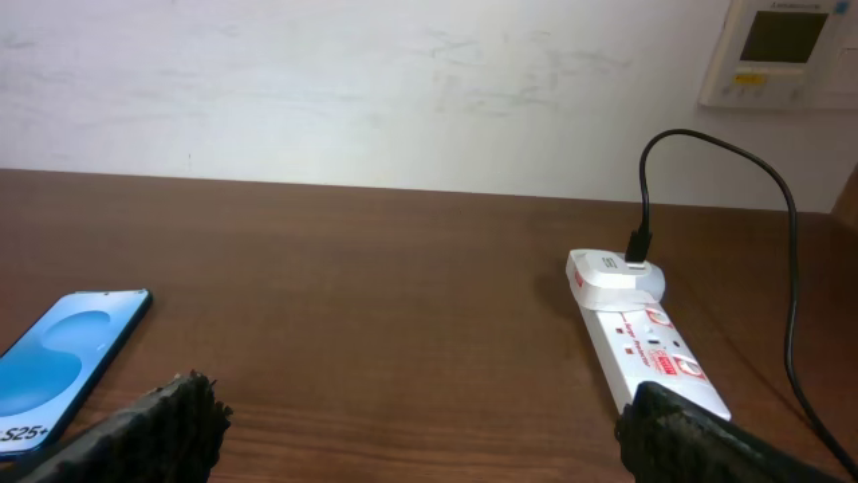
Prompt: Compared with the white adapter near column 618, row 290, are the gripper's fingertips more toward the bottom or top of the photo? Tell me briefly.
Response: The gripper's fingertips are closer to the bottom edge than the white adapter near column 618, row 290.

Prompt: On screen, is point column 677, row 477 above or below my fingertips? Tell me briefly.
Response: Point column 677, row 477 appears below the fingertips in the photo.

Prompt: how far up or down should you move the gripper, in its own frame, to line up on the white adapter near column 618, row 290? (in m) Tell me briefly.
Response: Go 0.108 meters down.

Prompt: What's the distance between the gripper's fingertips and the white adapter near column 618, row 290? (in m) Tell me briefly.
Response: It's 0.294 meters.

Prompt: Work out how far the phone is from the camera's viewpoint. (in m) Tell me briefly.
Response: Maybe 0.306 meters.

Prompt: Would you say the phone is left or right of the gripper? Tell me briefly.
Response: Left, I think.

